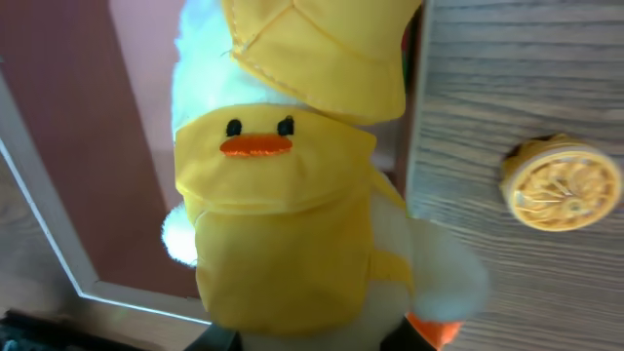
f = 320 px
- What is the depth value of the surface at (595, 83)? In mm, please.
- ~161 mm
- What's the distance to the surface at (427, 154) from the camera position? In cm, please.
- ~19.9 cm
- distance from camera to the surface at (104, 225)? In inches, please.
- ~8.2 in
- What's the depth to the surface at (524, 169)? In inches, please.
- ~6.6 in
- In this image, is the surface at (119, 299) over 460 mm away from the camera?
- No
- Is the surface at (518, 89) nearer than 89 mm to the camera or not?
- No
